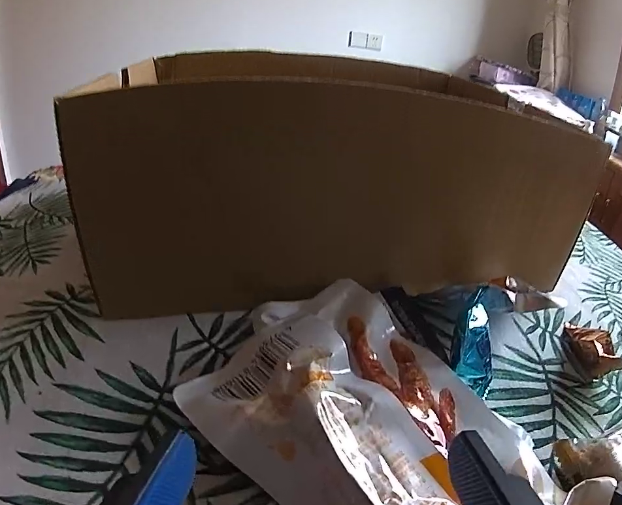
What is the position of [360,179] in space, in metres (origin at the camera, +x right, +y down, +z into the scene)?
(0.022, -0.034, 0.182)

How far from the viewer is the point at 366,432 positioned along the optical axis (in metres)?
0.124

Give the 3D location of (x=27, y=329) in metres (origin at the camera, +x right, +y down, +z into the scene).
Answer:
(-0.163, 0.035, 0.185)

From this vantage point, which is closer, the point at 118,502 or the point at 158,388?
the point at 118,502

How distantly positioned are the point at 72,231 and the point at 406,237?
0.251 meters

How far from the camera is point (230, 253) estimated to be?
192 mm

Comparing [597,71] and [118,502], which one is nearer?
[118,502]

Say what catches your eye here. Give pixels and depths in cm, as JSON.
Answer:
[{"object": "leaf-print cloth", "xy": [0, 419], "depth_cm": 13.3}, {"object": "small gold wrapper", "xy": [592, 350], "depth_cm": 18.3}, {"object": "cardboard box", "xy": [327, 183], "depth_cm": 18.0}, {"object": "blue foil packet", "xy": [474, 347], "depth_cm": 15.9}, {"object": "white-and-orange snack bag", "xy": [366, 451], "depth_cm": 11.8}]

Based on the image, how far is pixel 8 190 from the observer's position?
905 millimetres

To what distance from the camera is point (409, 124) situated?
0.557 ft

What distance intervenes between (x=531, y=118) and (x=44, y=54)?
7.111 ft

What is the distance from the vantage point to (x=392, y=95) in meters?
0.161

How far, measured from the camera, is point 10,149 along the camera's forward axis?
1677mm

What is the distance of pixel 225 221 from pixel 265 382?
0.252 feet

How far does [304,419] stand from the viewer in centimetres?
12.3

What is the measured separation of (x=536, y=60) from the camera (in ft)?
6.042

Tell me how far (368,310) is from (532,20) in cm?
254.4

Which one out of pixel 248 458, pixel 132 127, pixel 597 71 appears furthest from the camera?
pixel 597 71
